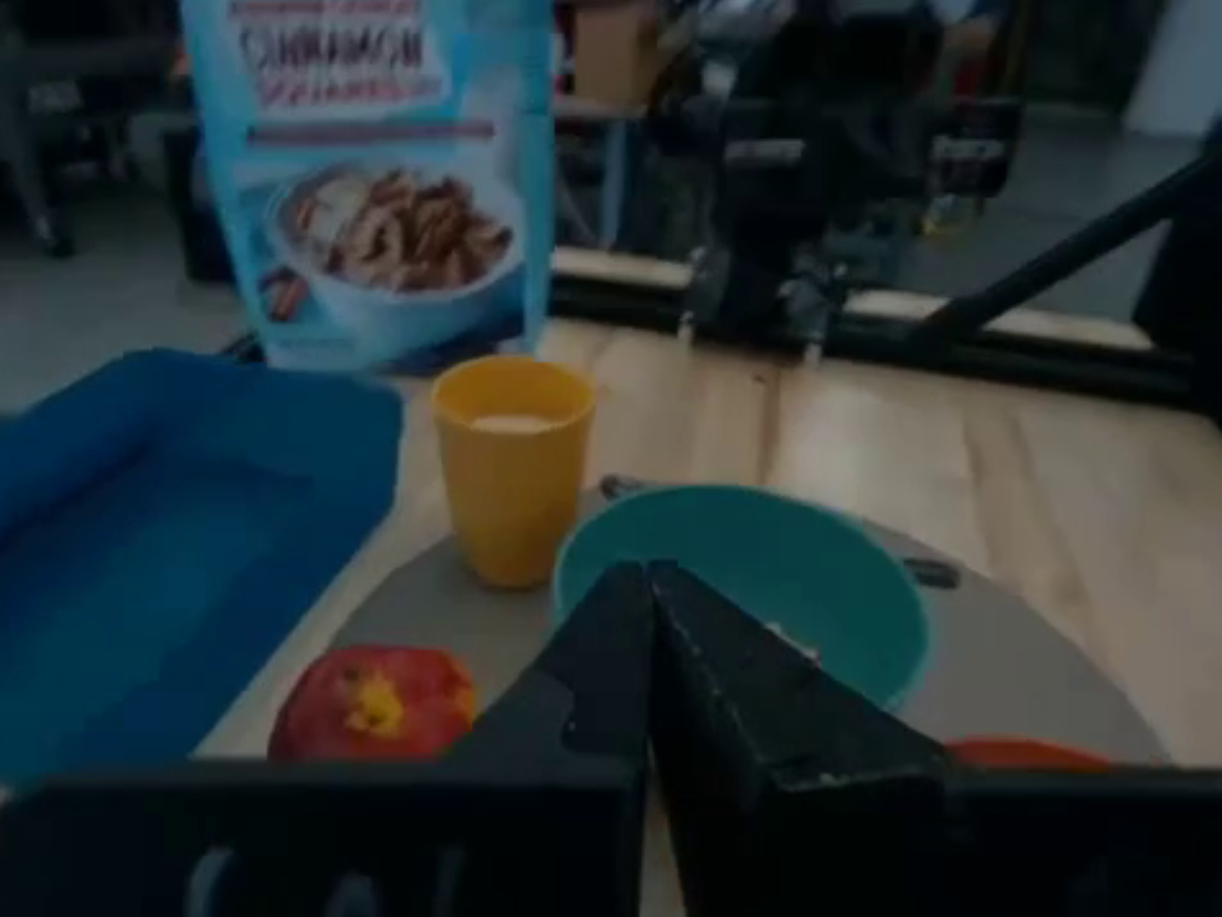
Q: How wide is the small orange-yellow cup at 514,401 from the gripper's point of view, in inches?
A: 2.7 in.
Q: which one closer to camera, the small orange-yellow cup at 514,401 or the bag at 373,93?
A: The small orange-yellow cup.
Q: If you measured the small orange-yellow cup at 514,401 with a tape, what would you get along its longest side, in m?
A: 0.118 m.
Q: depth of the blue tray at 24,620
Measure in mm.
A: 399 mm.
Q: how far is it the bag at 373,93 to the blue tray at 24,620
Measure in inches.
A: 14.6 in.
